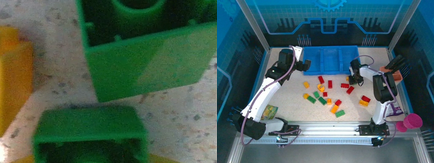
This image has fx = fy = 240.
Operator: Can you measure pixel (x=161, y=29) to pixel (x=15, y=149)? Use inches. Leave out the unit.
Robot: 3
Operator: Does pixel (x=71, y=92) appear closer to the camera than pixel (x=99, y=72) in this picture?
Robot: No
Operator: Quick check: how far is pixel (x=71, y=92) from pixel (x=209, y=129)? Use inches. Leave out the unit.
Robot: 2
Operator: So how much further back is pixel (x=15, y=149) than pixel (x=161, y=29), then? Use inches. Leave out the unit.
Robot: 1
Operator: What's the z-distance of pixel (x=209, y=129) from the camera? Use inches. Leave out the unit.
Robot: 4
